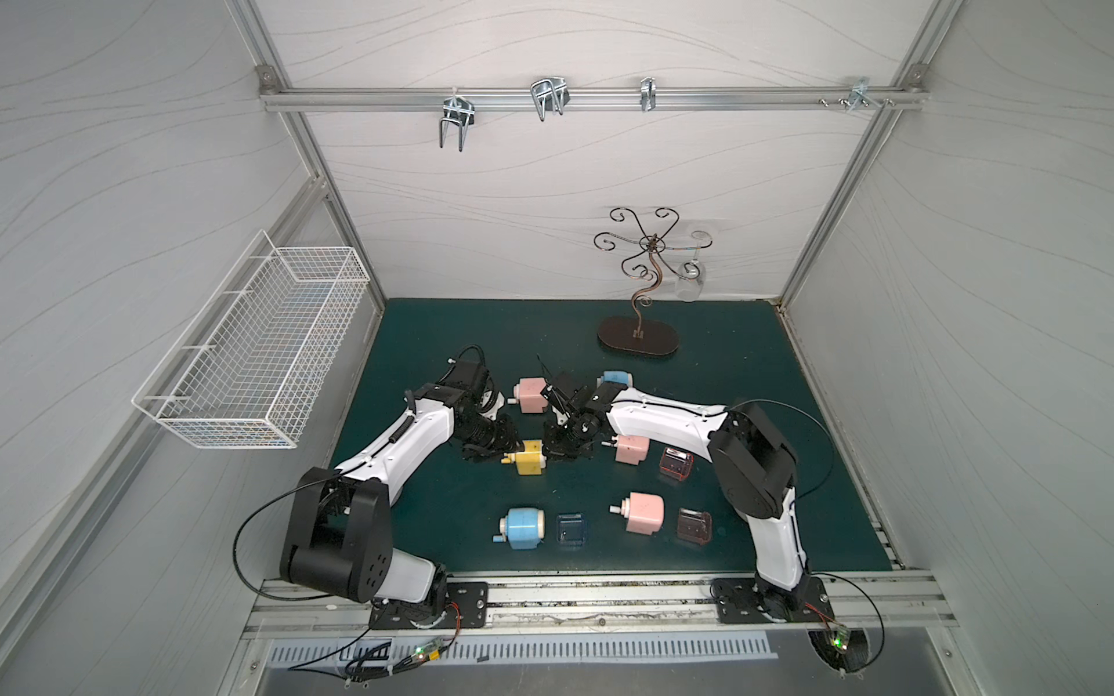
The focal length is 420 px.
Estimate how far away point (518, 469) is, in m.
0.886
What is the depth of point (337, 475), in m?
0.454
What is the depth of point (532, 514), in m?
0.776
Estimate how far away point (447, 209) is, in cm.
104.0
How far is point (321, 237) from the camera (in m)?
0.980
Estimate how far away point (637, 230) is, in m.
0.940
